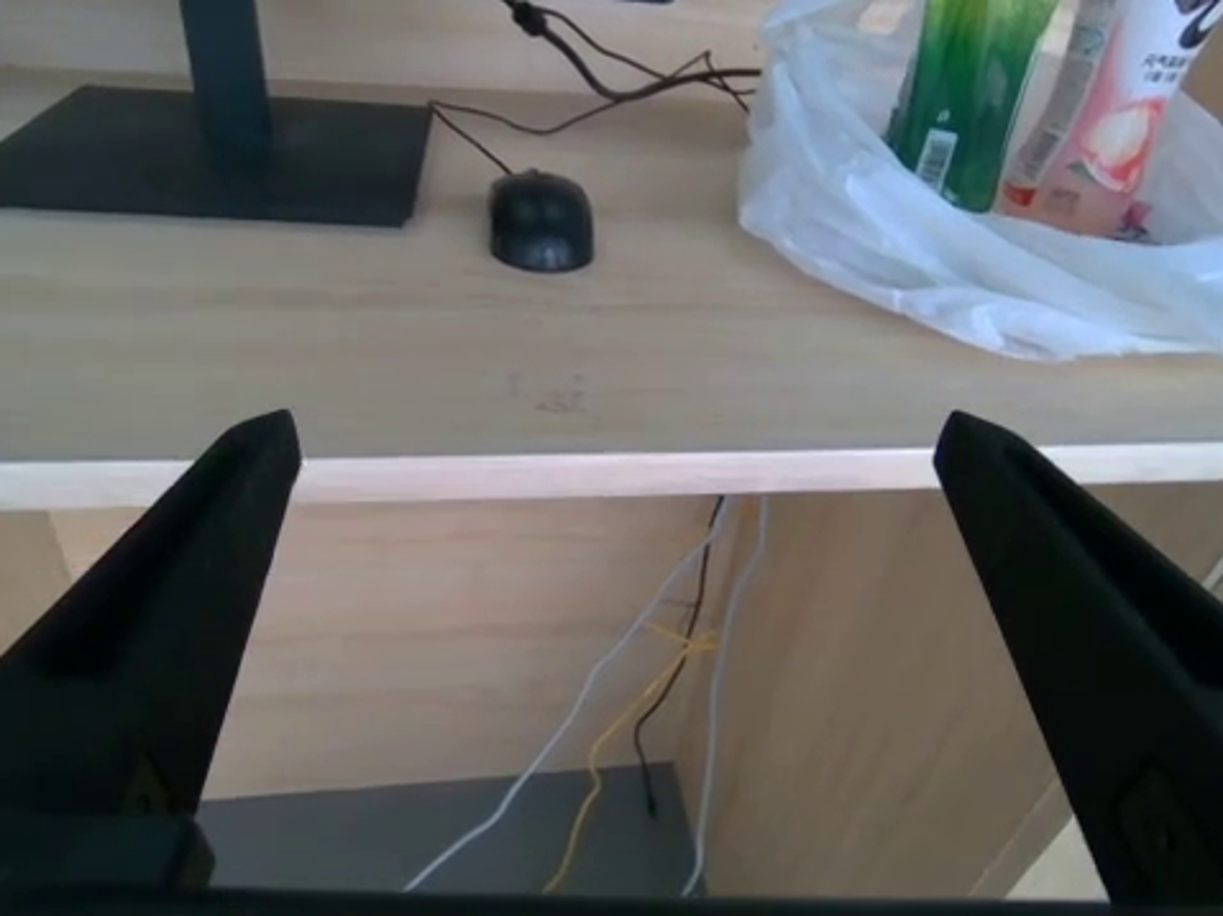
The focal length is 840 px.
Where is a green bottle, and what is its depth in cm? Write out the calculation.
Pixel: (963, 83)
Edge pixels: (911, 71), (1018, 105)
Size in the image = √((1018 − 911)² + (105 − 71)²) = 112 px
Physical size ≈ 5.5 cm
Depth = focal length × physical size ÷ size in the image = 840 × 5.5 ÷ 112 = 41.2 cm
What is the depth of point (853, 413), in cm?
31.4
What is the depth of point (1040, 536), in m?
0.104
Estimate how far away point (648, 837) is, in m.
1.140
